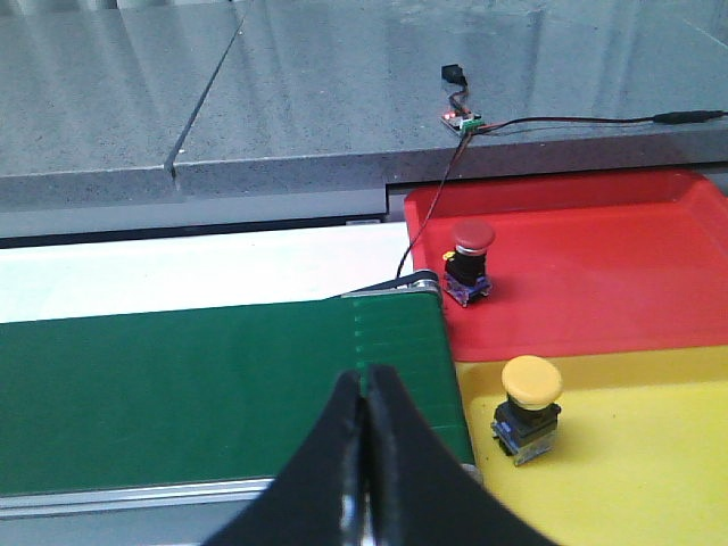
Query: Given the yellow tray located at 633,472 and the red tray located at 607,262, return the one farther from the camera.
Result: the red tray
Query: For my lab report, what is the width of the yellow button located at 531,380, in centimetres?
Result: 3.6 centimetres
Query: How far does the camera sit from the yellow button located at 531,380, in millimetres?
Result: 356 millimetres
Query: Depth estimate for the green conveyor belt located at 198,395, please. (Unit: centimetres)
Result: 37.7 centimetres
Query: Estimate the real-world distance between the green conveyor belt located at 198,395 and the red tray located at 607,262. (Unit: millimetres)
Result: 399 millimetres
